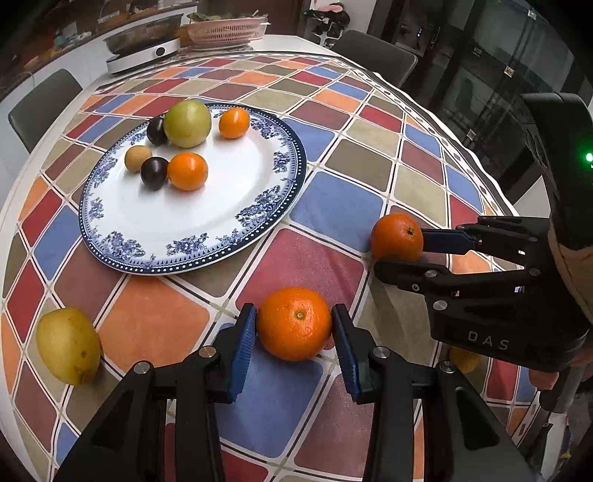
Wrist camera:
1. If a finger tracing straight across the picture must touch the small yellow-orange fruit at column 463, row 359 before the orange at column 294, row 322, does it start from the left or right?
Right.
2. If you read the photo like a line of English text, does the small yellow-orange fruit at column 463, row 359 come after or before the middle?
After.
